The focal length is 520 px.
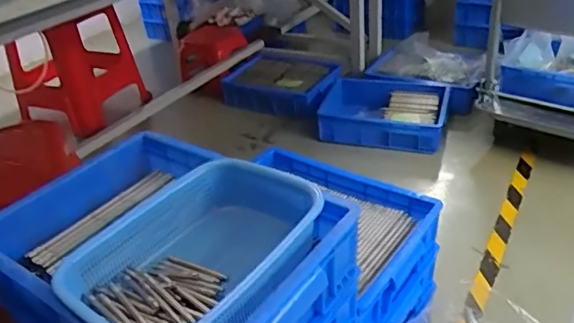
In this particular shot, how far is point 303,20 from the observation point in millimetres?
2483

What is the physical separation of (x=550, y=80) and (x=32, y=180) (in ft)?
4.438

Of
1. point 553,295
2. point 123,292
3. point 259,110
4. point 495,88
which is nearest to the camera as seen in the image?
point 123,292

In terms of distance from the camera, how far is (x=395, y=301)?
2.819ft

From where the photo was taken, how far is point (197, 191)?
2.264ft

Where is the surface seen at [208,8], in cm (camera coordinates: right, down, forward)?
(-32.2, -62.6, 210.9)

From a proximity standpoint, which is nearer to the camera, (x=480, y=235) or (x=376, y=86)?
(x=480, y=235)

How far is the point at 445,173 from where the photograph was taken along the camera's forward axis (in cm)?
150.3

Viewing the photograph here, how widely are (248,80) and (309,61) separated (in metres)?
0.261

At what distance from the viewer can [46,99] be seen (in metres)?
1.657

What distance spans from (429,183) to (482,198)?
0.494 feet

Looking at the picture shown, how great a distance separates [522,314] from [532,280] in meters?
0.180

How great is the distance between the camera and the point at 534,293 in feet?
3.631

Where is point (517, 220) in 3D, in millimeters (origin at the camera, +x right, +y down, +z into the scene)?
(589, 151, 1320)

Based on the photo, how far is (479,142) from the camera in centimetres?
159.9

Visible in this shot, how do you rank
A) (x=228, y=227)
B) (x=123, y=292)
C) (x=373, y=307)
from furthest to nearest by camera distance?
(x=373, y=307) → (x=228, y=227) → (x=123, y=292)

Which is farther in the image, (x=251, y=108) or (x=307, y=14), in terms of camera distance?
(x=307, y=14)

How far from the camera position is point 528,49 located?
1.520 m

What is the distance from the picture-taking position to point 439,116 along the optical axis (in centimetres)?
164.8

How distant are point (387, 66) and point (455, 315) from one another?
1170 mm

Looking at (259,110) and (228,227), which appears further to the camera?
(259,110)

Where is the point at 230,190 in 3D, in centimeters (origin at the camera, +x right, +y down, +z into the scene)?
(-7.5, 3.9, 68.7)

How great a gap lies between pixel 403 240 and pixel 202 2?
1.598 meters
